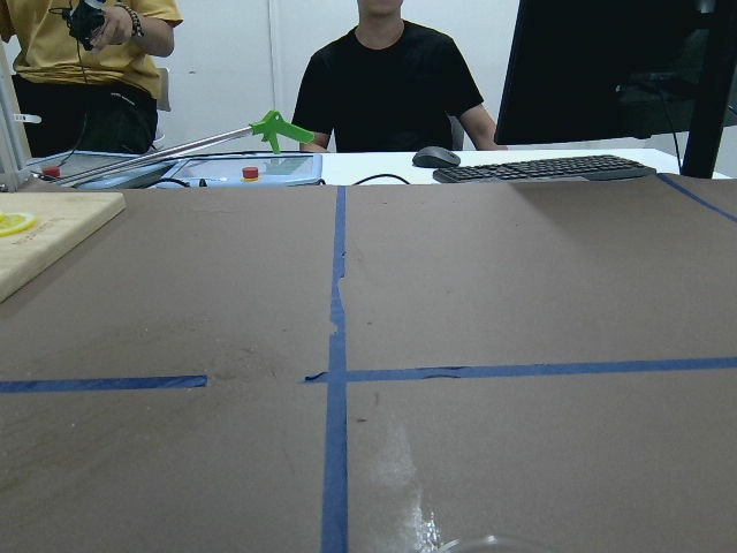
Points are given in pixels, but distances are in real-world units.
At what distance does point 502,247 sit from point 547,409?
0.732ft

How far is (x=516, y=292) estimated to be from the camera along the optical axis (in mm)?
391

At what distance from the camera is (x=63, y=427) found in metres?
0.258

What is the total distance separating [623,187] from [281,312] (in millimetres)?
482

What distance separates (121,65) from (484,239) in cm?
146.4

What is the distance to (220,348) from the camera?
32.3cm

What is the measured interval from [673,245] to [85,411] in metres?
0.471

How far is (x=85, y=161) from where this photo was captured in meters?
1.093

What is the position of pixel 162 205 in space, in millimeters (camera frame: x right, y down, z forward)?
(-227, -76, 585)

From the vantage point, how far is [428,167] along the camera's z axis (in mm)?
1171

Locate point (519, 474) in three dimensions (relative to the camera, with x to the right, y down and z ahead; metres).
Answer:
(0.065, 0.087, 0.231)

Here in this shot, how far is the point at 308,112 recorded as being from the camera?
5.266ft

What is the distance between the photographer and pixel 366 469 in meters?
0.233

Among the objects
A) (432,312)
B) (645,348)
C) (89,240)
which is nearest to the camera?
(645,348)

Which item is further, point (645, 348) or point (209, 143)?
point (209, 143)

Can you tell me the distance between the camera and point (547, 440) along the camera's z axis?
250mm

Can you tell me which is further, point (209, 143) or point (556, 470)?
point (209, 143)

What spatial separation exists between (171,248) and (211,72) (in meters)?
2.137

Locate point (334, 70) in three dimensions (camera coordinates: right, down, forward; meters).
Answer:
(-0.103, -0.593, 1.550)

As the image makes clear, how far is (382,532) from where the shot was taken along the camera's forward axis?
204 millimetres

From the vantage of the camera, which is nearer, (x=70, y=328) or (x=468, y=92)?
(x=70, y=328)

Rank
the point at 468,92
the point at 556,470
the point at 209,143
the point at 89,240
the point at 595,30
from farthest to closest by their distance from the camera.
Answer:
the point at 468,92, the point at 209,143, the point at 595,30, the point at 89,240, the point at 556,470

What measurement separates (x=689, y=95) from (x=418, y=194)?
0.476 m
